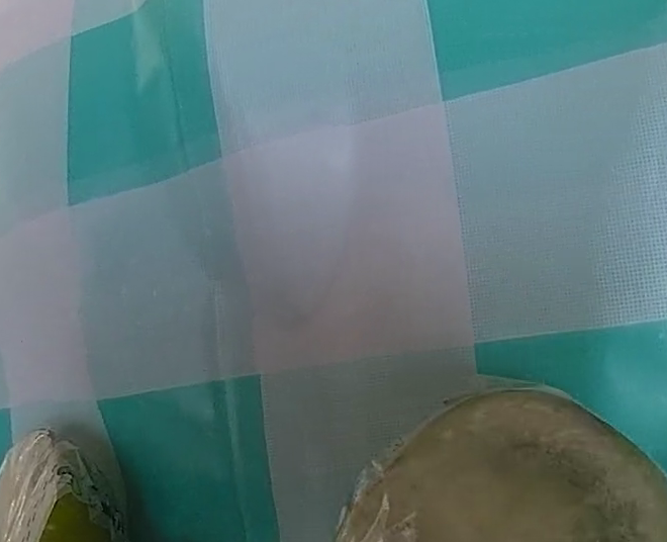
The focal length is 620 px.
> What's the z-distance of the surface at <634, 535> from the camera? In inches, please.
about 3.2in
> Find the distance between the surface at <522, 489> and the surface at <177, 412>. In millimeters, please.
about 104mm
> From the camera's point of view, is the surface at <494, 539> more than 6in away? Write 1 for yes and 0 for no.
0
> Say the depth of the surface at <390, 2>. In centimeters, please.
about 14.3cm
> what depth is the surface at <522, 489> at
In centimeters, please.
about 9.3cm
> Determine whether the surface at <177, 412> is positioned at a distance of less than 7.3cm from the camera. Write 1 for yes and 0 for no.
0
